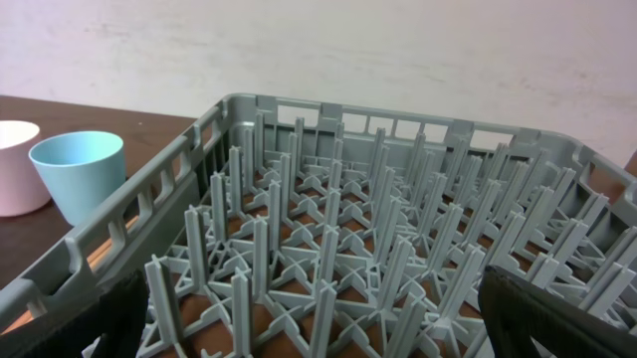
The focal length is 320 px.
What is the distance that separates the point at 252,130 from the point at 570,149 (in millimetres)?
434

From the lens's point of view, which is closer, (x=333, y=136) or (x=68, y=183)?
(x=68, y=183)

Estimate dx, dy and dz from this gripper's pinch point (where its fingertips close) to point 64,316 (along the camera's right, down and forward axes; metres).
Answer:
(-0.050, -0.007, -0.031)

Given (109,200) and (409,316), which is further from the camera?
(109,200)

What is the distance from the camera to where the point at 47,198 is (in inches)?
14.22

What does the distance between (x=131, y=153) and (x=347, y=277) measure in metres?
0.383

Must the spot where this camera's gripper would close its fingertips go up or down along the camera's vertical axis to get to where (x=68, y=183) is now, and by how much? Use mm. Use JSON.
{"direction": "up", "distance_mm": 29}

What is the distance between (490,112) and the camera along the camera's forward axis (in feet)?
1.865

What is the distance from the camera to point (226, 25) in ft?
1.770

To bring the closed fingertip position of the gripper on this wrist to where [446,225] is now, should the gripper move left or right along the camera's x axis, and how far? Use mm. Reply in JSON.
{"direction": "right", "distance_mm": 117}

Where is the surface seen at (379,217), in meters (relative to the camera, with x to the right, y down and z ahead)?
(0.071, 0.044, 0.356)

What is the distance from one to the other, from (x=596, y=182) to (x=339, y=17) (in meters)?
0.428

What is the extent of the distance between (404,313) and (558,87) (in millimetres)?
545

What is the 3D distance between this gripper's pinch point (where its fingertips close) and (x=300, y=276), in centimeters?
20.9

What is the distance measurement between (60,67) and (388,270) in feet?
2.278

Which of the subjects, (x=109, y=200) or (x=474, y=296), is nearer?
(x=109, y=200)

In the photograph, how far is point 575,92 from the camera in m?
0.540

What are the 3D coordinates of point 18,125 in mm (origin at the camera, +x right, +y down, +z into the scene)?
(-320, -56, 345)

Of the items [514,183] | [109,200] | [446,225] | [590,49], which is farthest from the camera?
[590,49]

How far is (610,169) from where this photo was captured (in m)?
0.370

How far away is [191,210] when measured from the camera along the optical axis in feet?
0.786

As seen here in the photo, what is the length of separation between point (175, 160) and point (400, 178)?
0.980ft

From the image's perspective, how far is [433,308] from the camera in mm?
279

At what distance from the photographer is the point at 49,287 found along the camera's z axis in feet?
0.599

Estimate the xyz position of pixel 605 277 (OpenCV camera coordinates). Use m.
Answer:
(0.216, 0.075, 0.238)

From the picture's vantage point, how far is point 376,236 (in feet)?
1.176

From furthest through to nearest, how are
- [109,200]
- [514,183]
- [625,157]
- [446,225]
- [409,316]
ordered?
1. [625,157]
2. [514,183]
3. [446,225]
4. [109,200]
5. [409,316]
